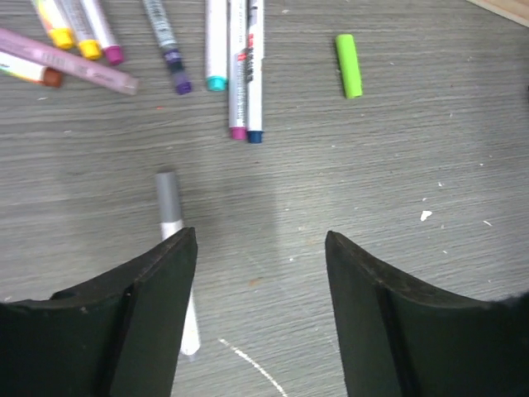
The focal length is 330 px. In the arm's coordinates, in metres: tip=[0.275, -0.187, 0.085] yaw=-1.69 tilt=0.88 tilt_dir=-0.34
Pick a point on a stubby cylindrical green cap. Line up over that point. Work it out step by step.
Stubby cylindrical green cap: pixel (350, 65)
Spot straight below the gripper: (232, 221)
Offset right in the picture ≈ 0.077 m
Offset up in the picture ≈ 0.107 m
Picture right, in the arm's axes = (cos(yaw), sin(yaw)) = (cos(-1.69), sin(-1.69)) = (-0.119, -0.993)
Picture up, in the arm's axes = (-sin(yaw), cos(yaw)) = (0.993, -0.119)
Move = offset right · picture right + offset up · picture up = 0.077 · (-0.119, -0.993) + 0.107 · (0.993, -0.119) = (0.097, -0.089) m
Goal = tip + move = (0.275, -0.187) + (0.097, -0.089) = (0.372, -0.276) m
Distance to move = √(0.097² + (-0.089)²) = 0.132 m
Lined up before the move (within 0.02 m)? 0.132 ≥ 0.02, so no
